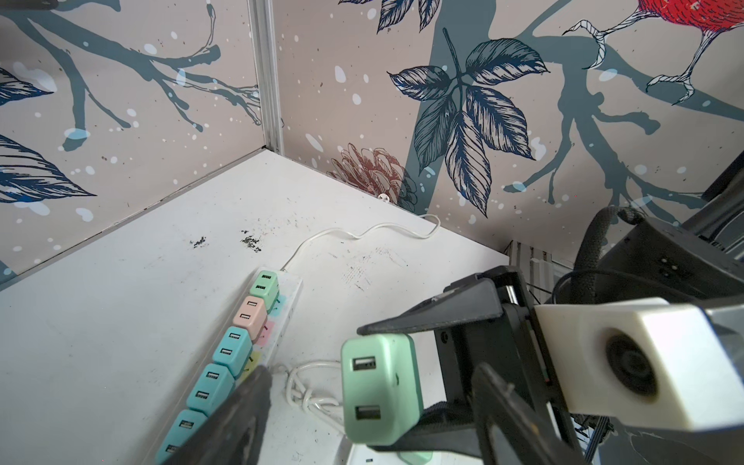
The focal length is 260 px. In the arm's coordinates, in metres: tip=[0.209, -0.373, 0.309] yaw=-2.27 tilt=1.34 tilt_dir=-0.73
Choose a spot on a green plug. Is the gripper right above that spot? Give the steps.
Green plug: pixel (380, 386)
Going straight down, the gripper lands at: (358, 410)
Gap right in the picture ≈ 0.009 m
Gap up in the picture ≈ 0.006 m
Picture right, in the arm's axes = (cos(yaw), sin(yaw)) = (cos(-2.27), sin(-2.27)) = (-0.644, -0.765)
Picture up, in the arm's axes = (-sin(yaw), cos(yaw)) = (0.765, -0.644)
Move = gap right · picture right + gap up · picture up = 0.009 · (-0.644, -0.765) + 0.006 · (0.765, -0.644) = (-0.001, -0.011) m
Target = tip + move = (0.209, -0.373) + (-0.001, -0.011) = (0.208, -0.384) m
Length of the move = √((-0.001)² + (-0.011)²) = 0.011 m
Lined up (within 0.02 m)? 0.011 < 0.02, so yes
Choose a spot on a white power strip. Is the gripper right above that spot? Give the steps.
White power strip: pixel (291, 307)
Going straight down, the gripper lands at: (358, 410)
Gap right in the picture ≈ -0.084 m
Gap up in the picture ≈ 0.199 m
Picture right, in the arm's axes = (cos(yaw), sin(yaw)) = (cos(-2.27), sin(-2.27)) = (-0.644, -0.765)
Picture up, in the arm's axes = (-sin(yaw), cos(yaw)) = (0.765, -0.644)
Move = gap right · picture right + gap up · picture up = -0.084 · (-0.644, -0.765) + 0.199 · (0.765, -0.644) = (0.206, -0.064) m
Target = tip + move = (0.209, -0.373) + (0.206, -0.064) = (0.415, -0.437) m
Length of the move = √(0.206² + (-0.064)²) = 0.216 m
Lined up (within 0.02 m)? 0.216 ≥ 0.02, so no
